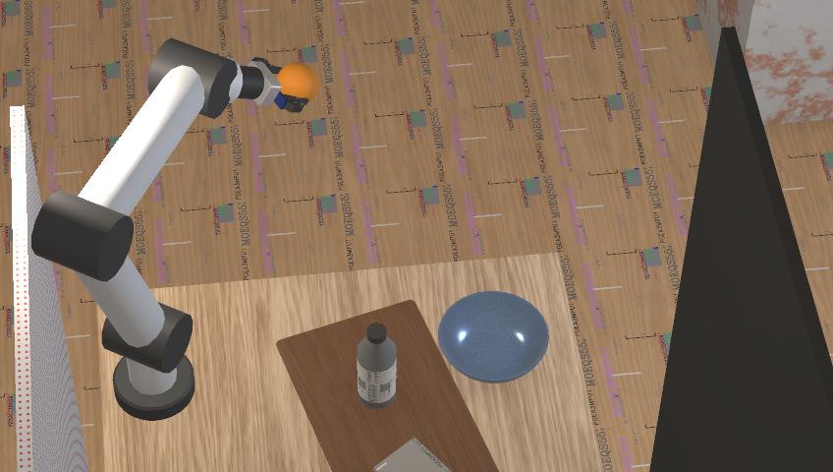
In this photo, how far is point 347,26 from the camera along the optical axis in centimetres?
505.7

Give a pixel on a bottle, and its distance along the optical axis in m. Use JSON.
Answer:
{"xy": [376, 368], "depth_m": 3.486}

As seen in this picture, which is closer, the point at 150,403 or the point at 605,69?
the point at 150,403

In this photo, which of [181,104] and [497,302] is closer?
[181,104]

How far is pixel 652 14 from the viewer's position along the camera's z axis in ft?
16.70

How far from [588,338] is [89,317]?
3.197 ft

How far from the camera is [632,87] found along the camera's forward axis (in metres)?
4.95

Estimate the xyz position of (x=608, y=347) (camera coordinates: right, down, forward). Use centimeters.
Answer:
(37.3, 21.6, 452.4)

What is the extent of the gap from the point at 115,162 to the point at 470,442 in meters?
0.71

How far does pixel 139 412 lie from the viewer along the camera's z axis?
11.593ft

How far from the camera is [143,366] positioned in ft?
11.43

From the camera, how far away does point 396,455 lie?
346.7 cm

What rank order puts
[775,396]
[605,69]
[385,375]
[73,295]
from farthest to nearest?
[605,69] > [73,295] > [385,375] > [775,396]

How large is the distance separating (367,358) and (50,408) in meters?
0.47

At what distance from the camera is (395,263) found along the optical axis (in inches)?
183.01

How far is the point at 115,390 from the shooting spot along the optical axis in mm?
3548

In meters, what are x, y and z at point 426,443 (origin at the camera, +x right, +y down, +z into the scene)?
(0.016, 0.314, 3.530)

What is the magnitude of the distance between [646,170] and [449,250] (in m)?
0.46
